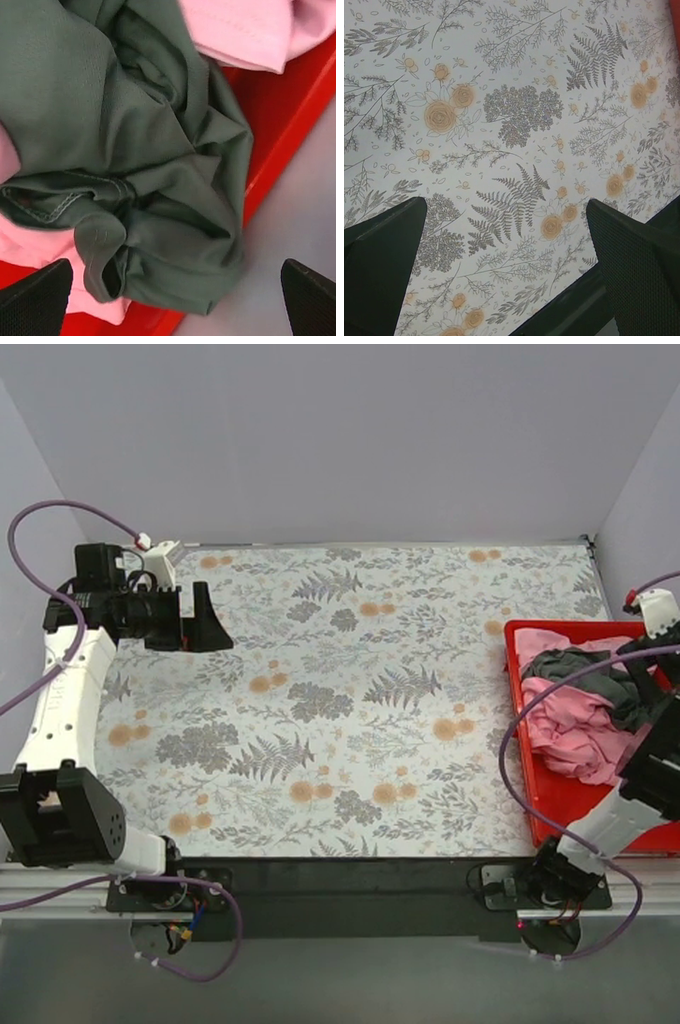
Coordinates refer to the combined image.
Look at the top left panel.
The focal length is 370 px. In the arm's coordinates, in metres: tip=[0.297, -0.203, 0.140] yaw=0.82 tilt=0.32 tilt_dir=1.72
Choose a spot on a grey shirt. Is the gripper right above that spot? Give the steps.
Grey shirt: at (110, 120)
Going straight down, the gripper lands at: (154, 188)
Offset right in the picture ~ -0.018 m
Offset up in the picture ~ 0.041 m
Picture right, in the arm's axes = (cos(yaw), sin(yaw)) = (cos(0.82), sin(0.82)) = (0.682, 0.731)
Picture up, in the arm's axes = (-sin(yaw), cos(yaw)) = (-0.731, 0.682)
Move = offset right * picture right + offset up * picture up = -0.018 * (0.682, 0.731) + 0.041 * (-0.731, 0.682) = (-0.042, 0.015) m
Goal = tip + move = (0.297, -0.203) + (-0.042, 0.015) = (0.255, -0.188) m
Length of the move = sqrt((-0.042)**2 + 0.015**2) = 0.045 m
Lined up (within 0.02 m)? 0.045 >= 0.02, so no
